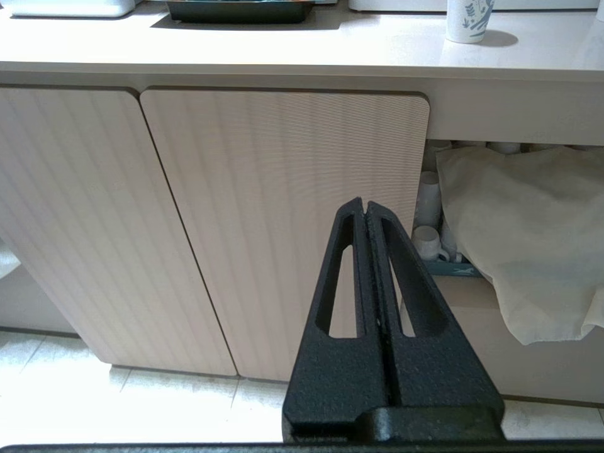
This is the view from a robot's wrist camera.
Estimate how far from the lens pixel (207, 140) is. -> About 62.8 cm
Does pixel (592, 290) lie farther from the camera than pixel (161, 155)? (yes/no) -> Yes
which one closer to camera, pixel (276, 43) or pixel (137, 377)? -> Pixel (276, 43)
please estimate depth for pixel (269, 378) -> About 111.9 cm
